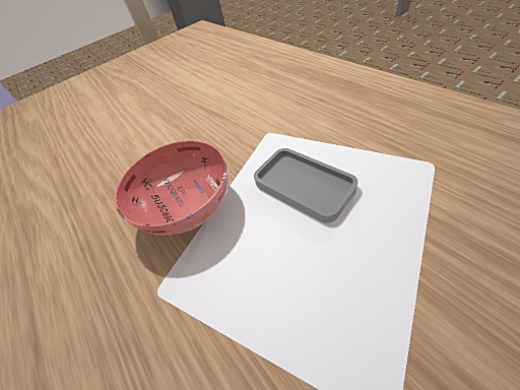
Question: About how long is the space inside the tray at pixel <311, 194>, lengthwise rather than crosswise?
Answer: ~5.3 in.

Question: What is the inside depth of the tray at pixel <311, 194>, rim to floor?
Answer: ~0.4 in.

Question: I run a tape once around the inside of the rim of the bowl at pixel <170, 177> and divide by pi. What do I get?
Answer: ~6.2 in.

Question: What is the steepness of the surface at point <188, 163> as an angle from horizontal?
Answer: ~55°.

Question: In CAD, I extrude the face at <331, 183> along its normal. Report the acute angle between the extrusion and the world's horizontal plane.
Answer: ~90°.

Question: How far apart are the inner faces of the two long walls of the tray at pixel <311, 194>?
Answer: ~2.9 in.

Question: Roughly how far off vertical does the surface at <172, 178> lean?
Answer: ~49°.

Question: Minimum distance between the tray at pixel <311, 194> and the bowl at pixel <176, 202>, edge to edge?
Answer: ~1.8 in.

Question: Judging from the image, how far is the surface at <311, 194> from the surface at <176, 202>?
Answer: ~8.6 in.

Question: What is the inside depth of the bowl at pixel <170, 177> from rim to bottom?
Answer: ~2.6 in.

